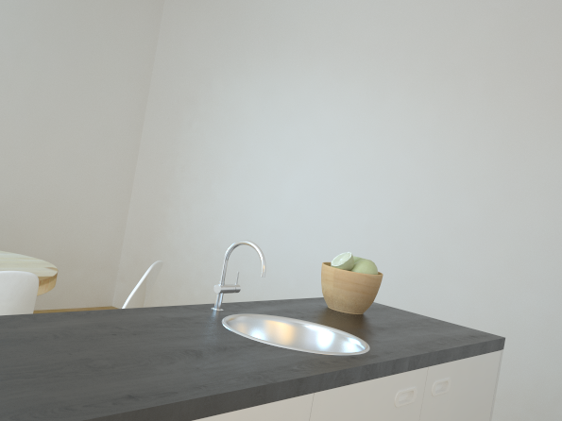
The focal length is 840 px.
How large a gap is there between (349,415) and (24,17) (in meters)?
4.59

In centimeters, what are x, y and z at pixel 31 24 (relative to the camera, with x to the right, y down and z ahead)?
(-178, -133, 581)

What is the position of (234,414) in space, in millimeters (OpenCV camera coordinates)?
(-90, 392, 1635)

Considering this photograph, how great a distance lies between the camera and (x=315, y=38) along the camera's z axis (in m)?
6.00

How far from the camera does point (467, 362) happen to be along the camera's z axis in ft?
8.55

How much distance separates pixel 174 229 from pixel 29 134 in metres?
1.38

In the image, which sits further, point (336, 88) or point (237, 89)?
point (237, 89)

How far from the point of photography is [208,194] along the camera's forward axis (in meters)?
6.48

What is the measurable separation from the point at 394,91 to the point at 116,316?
12.7ft

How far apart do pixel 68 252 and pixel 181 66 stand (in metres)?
1.74

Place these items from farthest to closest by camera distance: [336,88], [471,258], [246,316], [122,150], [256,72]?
[122,150] > [256,72] > [336,88] > [471,258] > [246,316]

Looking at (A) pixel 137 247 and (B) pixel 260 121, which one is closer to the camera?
(B) pixel 260 121

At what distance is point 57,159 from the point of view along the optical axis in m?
6.22

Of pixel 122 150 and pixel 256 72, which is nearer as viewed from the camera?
pixel 256 72

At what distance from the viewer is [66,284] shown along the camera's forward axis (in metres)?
6.53

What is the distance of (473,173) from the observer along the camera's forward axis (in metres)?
5.29

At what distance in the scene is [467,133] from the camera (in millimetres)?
5327

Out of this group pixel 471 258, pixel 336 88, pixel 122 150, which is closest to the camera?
pixel 471 258

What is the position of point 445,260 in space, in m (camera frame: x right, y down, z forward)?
(1.04, 0.31, 5.37)

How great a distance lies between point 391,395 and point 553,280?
10.1 ft

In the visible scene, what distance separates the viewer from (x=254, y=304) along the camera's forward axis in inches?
103

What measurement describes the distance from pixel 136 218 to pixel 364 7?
8.42 ft

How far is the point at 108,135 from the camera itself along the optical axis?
660cm
